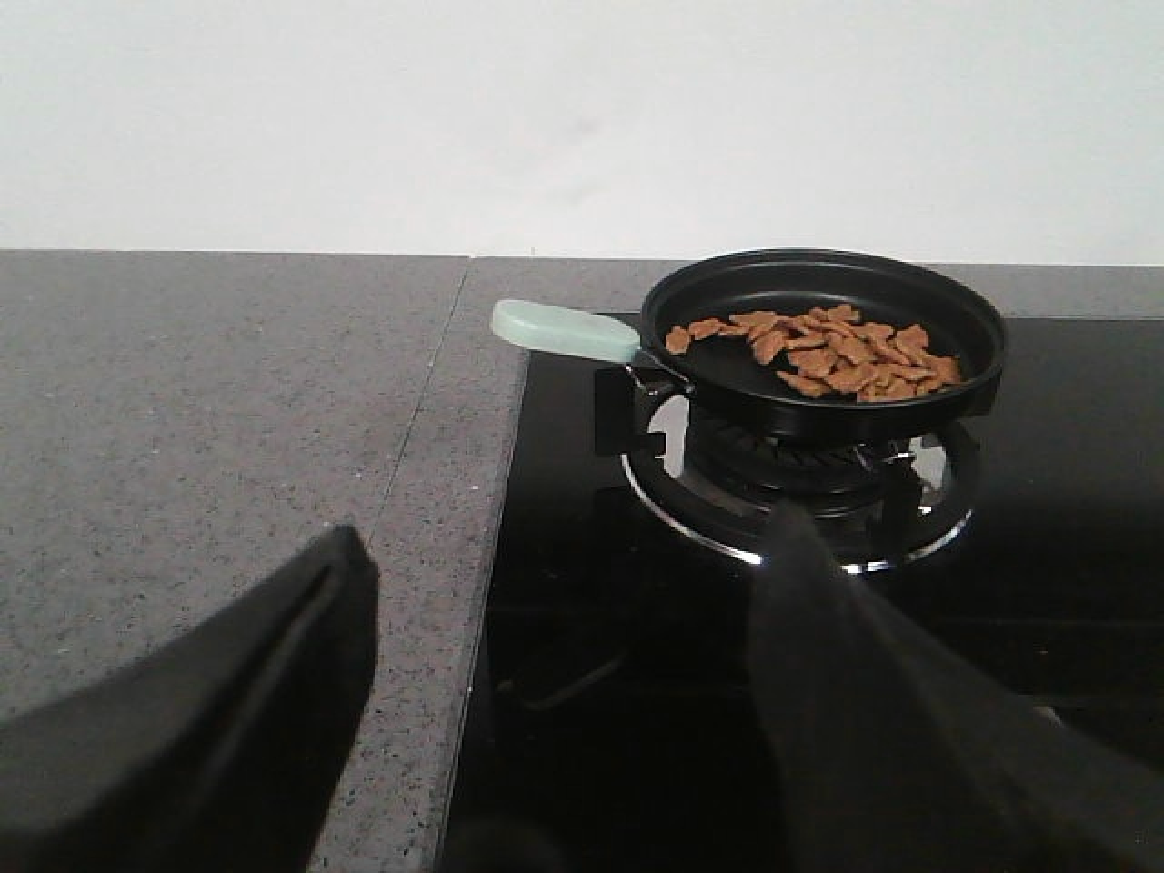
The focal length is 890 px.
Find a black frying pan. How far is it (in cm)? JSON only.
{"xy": [786, 280], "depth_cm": 48.4}
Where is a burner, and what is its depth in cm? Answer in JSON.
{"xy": [892, 501], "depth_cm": 37.5}
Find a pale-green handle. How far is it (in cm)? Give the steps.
Pixel: (531, 326)
Edge pixels: (491, 318), (638, 343)
Size in the image = √((638 - 491)² + (343 - 318)²) = 149 px
Actual size ≈ 6.3 cm
Distance = focal length × actual size / size in the image = 890 × 6.3 / 149 = 37.6 cm
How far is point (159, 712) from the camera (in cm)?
7.4
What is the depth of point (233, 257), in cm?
69.7
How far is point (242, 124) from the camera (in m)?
0.66
